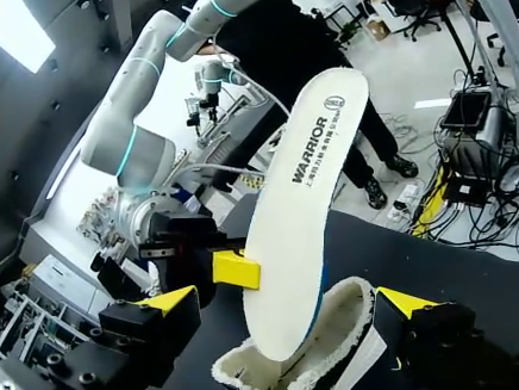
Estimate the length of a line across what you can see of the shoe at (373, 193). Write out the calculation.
Real size ≈ 17.5 cm
Opposite edges: (367, 182), (382, 208)
Size in pixels = √((382 - 367)² + (208 - 182)²) = 30 px
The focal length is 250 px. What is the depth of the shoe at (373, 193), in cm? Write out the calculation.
Depth = focal length × real size / size in pixels = 250 × 17.5 / 30 = 145.8 cm
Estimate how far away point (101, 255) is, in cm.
295.0
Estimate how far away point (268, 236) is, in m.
0.18
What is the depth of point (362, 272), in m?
0.29
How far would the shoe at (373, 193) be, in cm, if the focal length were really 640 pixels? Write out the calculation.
Depth = focal length × real size / size in pixels = 640 × 17.5 / 30 = 373.3 cm
